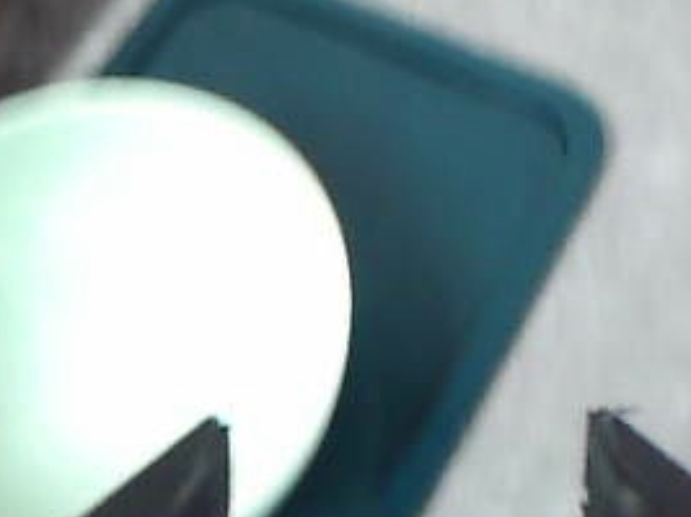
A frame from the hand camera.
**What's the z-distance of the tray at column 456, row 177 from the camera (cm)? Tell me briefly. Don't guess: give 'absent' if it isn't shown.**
36.4 centimeters.

